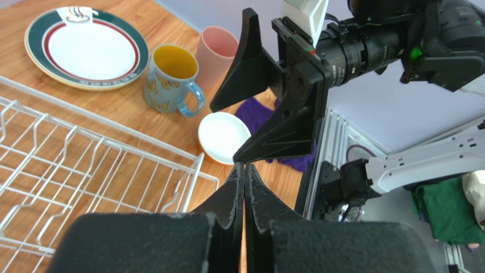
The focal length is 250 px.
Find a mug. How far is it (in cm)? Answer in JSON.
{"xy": [218, 43], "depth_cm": 55.5}
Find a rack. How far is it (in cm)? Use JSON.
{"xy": [74, 173], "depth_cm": 39.1}
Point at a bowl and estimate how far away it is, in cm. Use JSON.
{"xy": [224, 134], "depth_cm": 54.6}
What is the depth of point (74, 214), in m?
0.37
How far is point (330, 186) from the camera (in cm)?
58.6
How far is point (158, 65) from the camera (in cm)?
48.6
